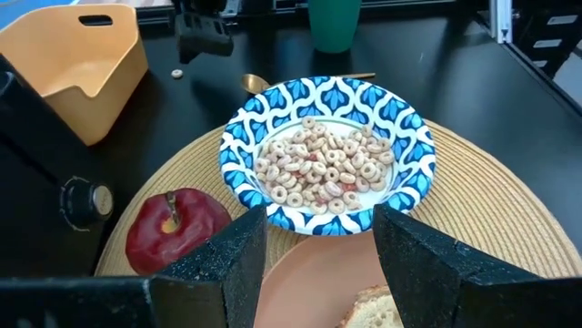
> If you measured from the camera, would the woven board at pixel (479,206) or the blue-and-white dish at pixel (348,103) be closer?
woven board
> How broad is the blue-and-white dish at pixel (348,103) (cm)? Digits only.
17.6
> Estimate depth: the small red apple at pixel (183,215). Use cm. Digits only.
17.2
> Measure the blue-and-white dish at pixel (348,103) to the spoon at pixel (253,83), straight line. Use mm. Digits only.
131
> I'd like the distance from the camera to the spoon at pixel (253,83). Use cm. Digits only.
37.2
